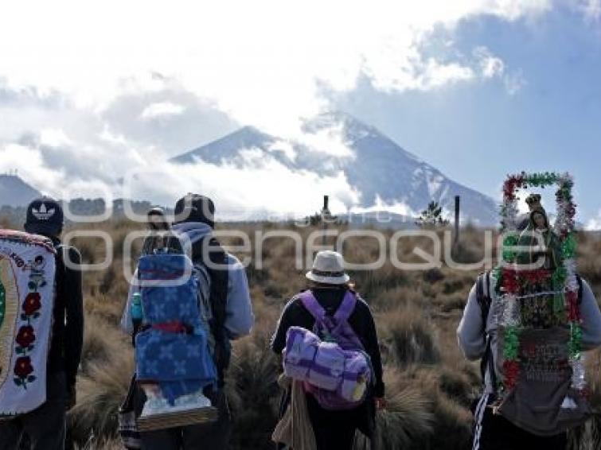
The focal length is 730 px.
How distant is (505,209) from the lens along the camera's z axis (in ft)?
15.2

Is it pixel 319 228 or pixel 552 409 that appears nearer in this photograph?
pixel 552 409

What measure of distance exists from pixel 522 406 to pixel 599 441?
409 centimetres

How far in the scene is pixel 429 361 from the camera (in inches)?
388

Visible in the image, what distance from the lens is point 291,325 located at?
5.07 metres

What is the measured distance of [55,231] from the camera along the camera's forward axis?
4803 millimetres

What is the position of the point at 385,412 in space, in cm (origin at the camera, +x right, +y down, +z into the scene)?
(93, 204, 794)

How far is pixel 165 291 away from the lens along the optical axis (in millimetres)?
4197

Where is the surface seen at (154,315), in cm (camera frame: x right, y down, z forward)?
(-85, 52, 419)

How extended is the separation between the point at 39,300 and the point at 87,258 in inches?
402

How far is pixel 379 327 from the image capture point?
1042 cm

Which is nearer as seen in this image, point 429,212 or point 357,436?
point 357,436

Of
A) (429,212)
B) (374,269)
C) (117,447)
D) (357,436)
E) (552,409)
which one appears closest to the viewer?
(552,409)

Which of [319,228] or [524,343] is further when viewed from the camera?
[319,228]

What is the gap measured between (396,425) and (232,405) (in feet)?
5.93

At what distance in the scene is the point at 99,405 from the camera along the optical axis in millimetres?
7646

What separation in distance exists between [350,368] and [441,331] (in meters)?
7.29

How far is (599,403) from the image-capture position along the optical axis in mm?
8250

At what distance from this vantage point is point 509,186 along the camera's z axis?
4670 mm

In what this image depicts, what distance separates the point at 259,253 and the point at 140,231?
3507 mm

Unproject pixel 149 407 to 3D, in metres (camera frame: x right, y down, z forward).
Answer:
(-0.86, 1.04, 4.14)

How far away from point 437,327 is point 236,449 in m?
5.14

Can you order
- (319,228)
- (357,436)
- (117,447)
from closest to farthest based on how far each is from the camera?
(117,447)
(357,436)
(319,228)
